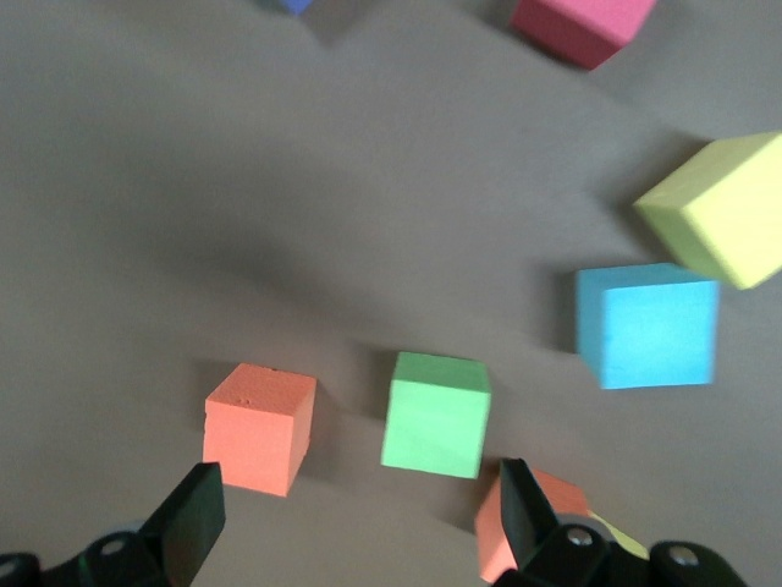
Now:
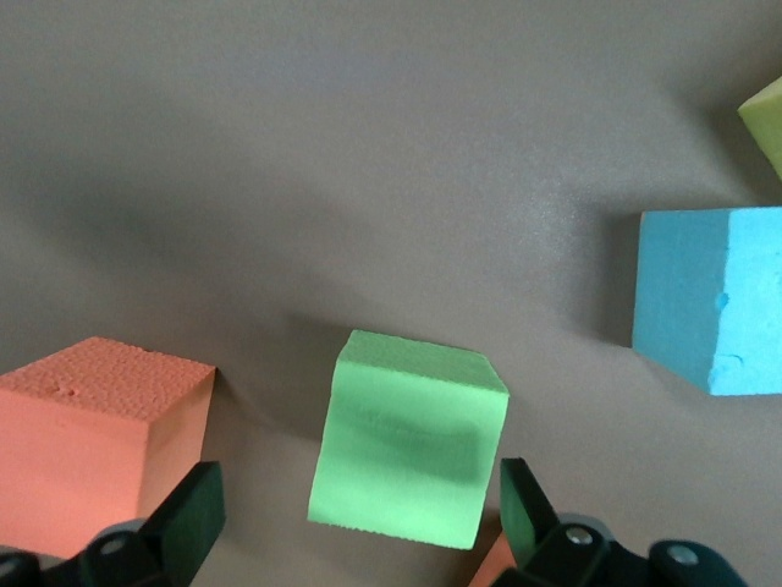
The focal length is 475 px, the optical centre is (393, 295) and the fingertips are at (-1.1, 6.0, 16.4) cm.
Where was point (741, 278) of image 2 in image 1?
[618, 325]
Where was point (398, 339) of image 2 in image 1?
[428, 356]
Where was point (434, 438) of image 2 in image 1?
[450, 419]
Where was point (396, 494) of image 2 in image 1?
[430, 450]
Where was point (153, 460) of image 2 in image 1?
[294, 438]
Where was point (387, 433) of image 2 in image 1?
[423, 418]
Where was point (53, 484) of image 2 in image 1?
[245, 453]
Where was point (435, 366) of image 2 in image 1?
[450, 377]
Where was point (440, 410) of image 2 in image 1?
[453, 404]
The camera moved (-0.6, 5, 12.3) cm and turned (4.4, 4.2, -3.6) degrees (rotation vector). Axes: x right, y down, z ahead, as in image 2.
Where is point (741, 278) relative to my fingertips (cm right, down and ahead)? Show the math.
Same point in image 1: (618, 325)
Lens distortion: small
Without the rotation = (618, 325) rotated by (-4.4, -4.2, 3.6) degrees = (575, 373)
Disparity in x = 575 - 741 = -166 px
Pixels from centre = 575 - 393 = 182 px
Depth = (focal length * move right - pixels from centre * move ahead) / disparity = (475 * (-0.6) - 182 * 12.3) / (-166) = (-285 - 2238.6) / (-166) = -2523.6 / (-166) = 15.2 cm
Right of the camera ≈ 11.3 cm
Down from the camera ≈ -0.6 cm
Offset = (right, down, depth) - fingertips = (11.3, -0.6, 15.2) - (-1.1, 6.0, 16.4) = (12.4, -6.6, -1.2) cm
Between the fingers? no
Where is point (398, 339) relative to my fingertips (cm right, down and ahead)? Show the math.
Same point in image 1: (428, 356)
Lens distortion: small
Without the rotation = (428, 356) rotated by (-4.4, -4.2, 3.6) degrees = (388, 394)
Disparity in y = 394 - 339 = 55 px
Pixels from centre = 394 - 295 = 99 px
Depth = (focal length * move down - pixels from centre * move ahead) / disparity = (475 * 5 - 99 * 12.3) / 55 = (2375 - 1217.7) / 55 = 1157.3 / 55 = 21.0 cm
Right of the camera = (x - centre x) * depth / focal length = (398 - 393) * 21.0 / 475 = 0.2 cm
Down from the camera = (y - centre y) * depth / focal length = (339 - 295) * 21.0 / 475 = 1.9 cm
Offset = (right, down, depth) - fingertips = (0.2, 1.9, 21.0) - (-1.1, 6.0, 16.4) = (1.3, -4.1, 4.6) cm
Between the fingers? no
